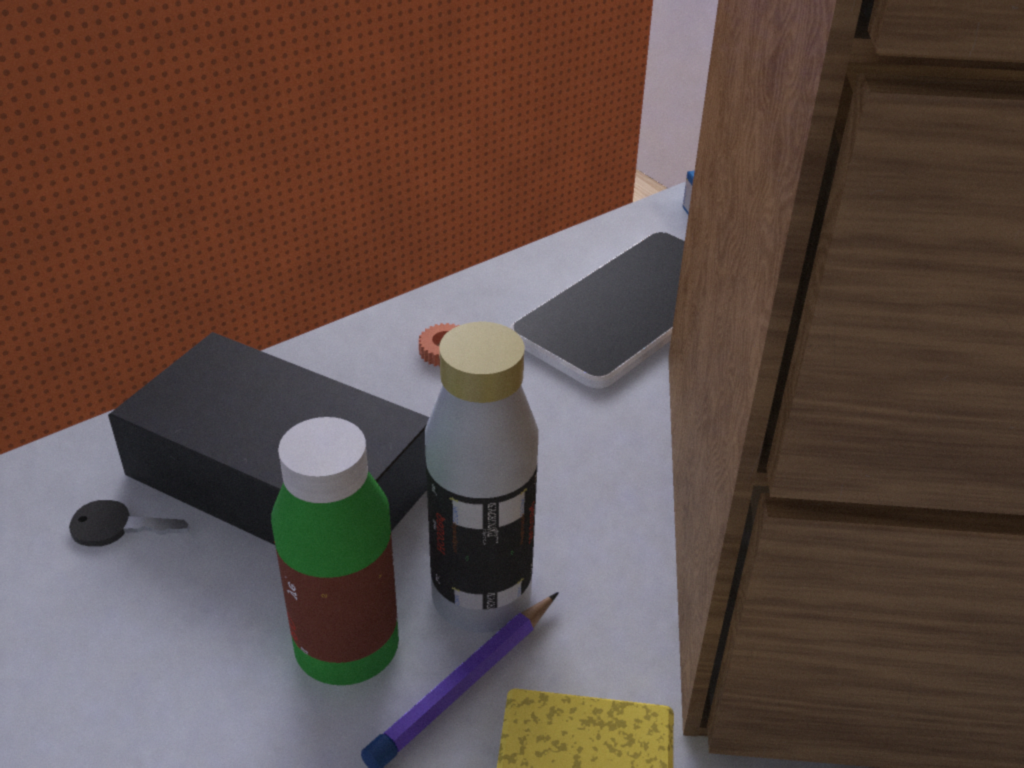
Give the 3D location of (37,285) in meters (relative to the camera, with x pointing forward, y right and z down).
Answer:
(0.901, -0.383, -0.079)

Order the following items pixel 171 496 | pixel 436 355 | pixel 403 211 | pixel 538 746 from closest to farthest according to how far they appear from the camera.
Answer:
1. pixel 538 746
2. pixel 171 496
3. pixel 436 355
4. pixel 403 211

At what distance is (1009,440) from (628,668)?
19.8 cm

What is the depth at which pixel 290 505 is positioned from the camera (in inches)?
15.45

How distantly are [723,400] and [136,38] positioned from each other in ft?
2.105

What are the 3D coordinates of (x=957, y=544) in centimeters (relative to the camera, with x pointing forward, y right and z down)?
(33.3, 13.3, 4.8)

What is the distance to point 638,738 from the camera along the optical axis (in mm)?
383

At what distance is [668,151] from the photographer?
2.297 metres

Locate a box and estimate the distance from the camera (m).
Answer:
(240, 424), 0.500 m

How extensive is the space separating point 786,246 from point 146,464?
33.7 cm

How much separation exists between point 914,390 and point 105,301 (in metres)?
0.795

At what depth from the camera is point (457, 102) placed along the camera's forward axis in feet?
3.496

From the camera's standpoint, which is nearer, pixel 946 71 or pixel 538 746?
pixel 538 746

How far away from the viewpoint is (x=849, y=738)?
40.1 cm

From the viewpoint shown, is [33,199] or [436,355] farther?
[33,199]

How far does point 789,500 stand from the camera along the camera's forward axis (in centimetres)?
33.9

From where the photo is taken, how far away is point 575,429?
0.561 m

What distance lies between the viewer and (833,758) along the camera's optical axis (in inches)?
16.15

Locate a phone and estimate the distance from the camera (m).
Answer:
(609,314), 0.622 m
